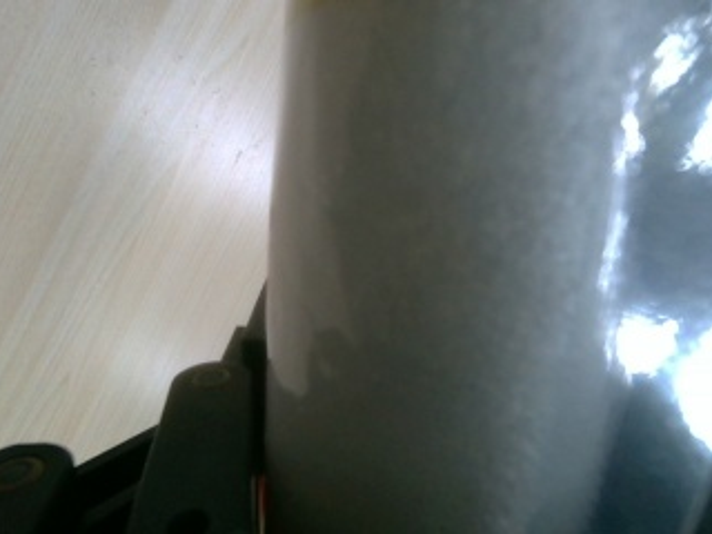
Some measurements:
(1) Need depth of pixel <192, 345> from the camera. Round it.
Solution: ~45 centimetres.
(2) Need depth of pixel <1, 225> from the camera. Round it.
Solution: ~19 centimetres.
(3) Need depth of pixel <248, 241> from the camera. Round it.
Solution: ~45 centimetres.
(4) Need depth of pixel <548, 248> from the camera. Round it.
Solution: ~5 centimetres.
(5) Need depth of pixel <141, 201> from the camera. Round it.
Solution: ~27 centimetres.
